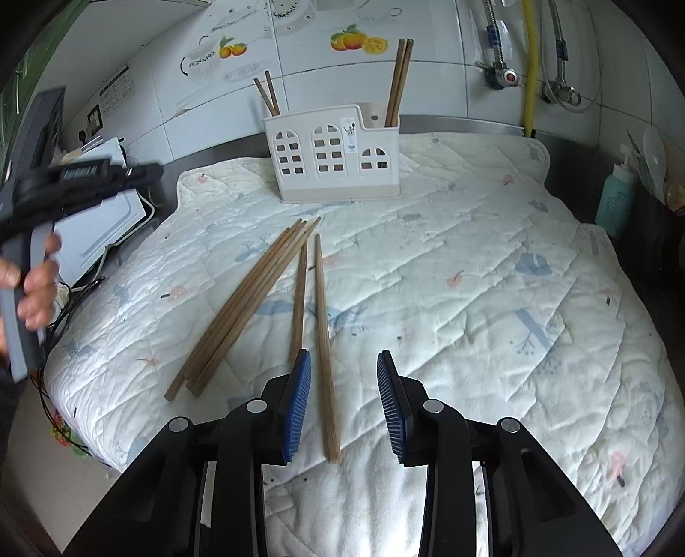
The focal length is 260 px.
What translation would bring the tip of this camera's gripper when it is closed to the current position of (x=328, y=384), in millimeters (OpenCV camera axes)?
(-10, 21, 29)

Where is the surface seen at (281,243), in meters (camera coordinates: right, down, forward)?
(-0.069, -0.055, 0.292)

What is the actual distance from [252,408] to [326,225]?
27.5 cm

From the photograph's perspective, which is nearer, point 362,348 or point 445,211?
point 362,348

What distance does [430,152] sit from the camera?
0.39m

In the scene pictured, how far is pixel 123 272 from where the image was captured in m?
0.33

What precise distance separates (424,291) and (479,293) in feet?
0.16

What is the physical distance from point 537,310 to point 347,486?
191mm

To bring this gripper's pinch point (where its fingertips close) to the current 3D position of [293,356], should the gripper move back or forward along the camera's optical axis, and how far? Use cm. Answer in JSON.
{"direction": "forward", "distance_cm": 5.0}

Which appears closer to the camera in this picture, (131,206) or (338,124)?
(338,124)

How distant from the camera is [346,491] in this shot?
4.29 inches

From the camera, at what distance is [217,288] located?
25.5 cm

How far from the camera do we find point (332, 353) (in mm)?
180

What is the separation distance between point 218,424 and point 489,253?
0.27m

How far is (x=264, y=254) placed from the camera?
0.924ft

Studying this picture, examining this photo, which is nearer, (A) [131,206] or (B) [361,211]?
(B) [361,211]

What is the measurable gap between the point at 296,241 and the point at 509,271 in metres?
0.23

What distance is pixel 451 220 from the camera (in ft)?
0.97

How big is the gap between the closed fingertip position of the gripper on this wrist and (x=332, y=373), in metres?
0.04

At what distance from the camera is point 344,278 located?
238 millimetres

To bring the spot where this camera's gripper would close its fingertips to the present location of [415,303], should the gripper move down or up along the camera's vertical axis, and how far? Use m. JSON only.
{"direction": "up", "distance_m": 0.027}

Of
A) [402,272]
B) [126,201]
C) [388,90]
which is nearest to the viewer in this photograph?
[402,272]

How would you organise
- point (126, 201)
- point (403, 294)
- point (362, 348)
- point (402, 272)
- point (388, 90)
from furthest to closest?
point (126, 201) → point (388, 90) → point (402, 272) → point (403, 294) → point (362, 348)

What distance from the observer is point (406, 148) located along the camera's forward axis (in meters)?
0.40

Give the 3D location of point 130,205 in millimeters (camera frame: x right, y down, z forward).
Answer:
(-527, -216, 474)

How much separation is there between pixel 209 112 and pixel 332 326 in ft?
1.77

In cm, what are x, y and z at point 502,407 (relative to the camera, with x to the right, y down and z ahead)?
(9.8, 7.1, 12.8)
